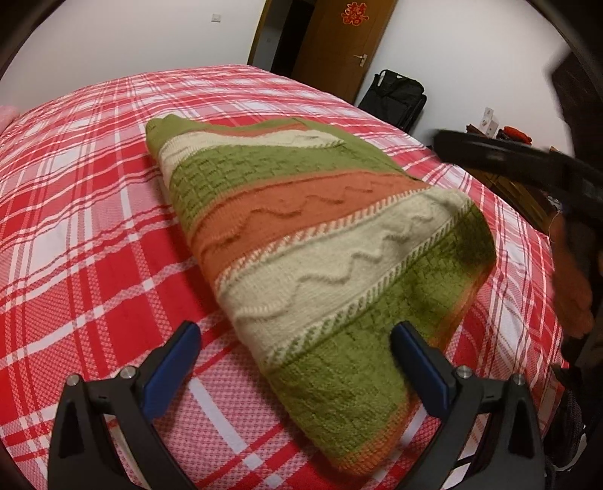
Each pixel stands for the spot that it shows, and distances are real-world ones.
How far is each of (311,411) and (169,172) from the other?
6.37 inches

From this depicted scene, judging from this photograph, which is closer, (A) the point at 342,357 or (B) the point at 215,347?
(A) the point at 342,357

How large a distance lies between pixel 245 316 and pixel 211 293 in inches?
1.86

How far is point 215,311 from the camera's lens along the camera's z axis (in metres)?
0.120

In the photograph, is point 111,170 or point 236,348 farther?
point 111,170

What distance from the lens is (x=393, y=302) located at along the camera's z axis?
0.357 ft

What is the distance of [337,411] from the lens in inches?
2.91

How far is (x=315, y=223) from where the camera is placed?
11.3 cm

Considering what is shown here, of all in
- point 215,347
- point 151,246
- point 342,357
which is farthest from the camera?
point 151,246

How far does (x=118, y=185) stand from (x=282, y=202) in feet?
0.550

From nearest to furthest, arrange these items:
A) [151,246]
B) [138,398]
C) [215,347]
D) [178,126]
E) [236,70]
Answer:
[138,398] → [215,347] → [151,246] → [178,126] → [236,70]

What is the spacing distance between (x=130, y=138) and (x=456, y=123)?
2162 millimetres

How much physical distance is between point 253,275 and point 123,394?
0.071 metres

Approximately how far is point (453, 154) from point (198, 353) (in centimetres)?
16.8

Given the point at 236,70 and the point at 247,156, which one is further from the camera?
the point at 236,70

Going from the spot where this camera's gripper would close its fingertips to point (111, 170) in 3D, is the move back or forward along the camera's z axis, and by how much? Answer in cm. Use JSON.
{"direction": "forward", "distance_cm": 3.9}

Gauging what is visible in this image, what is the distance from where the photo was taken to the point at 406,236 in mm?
122

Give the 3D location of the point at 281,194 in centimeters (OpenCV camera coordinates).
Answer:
(-0.7, -3.3, 11.9)

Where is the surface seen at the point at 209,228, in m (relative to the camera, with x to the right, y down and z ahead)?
(-0.042, -0.014, 0.107)

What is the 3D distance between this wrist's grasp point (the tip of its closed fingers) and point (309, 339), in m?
0.046

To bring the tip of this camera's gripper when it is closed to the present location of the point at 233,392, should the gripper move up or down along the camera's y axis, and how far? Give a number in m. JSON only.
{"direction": "down", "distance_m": 0.030}

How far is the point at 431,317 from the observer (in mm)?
112

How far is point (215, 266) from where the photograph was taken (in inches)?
3.94

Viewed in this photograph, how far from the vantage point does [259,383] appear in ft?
0.325

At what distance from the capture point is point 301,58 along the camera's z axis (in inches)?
80.03

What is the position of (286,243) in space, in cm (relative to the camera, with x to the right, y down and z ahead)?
(-0.3, -0.6, 10.4)

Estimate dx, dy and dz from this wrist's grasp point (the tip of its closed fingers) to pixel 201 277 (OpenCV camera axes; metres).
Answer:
(-0.056, -0.022, 0.001)
